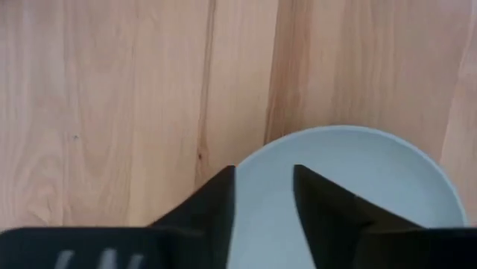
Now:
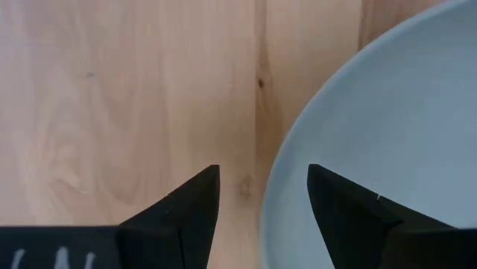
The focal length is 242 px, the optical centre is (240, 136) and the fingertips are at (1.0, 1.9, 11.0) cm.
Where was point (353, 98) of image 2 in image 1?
[258, 174]
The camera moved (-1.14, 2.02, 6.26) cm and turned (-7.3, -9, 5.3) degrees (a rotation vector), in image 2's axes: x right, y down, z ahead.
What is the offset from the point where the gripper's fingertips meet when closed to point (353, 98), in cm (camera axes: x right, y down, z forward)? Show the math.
Match in image 1: (258, 174)
Lens distortion: small
Corrected for the turn = (258, 174) rotated by (7.3, 9, -5.3) degrees = (299, 140)
Shift in x = 299 − 353 = -54 px
Pixels from centre = 299 − 240 = 59 px
Depth = (focal length × move right − pixels from centre × move ahead) / shift = (242 × (-1.14) − 59 × 6.26) / (-54) = (-275.88 − 369.34) / (-54) = -645.22 / (-54) = 11.9 cm
Right of the camera = (x − centre x) × depth / focal length = (353 − 240) × 11.9 / 242 = 5.6 cm
Down from the camera = (y − centre y) × depth / focal length = (98 − 136) × 11.9 / 242 = -1.9 cm
Offset = (right, down, depth) − fingertips = (5.6, -1.9, 11.9) − (1.0, 1.9, 11.0) = (4.6, -3.8, 0.9) cm
Would the fingertips close on that exact spot? no
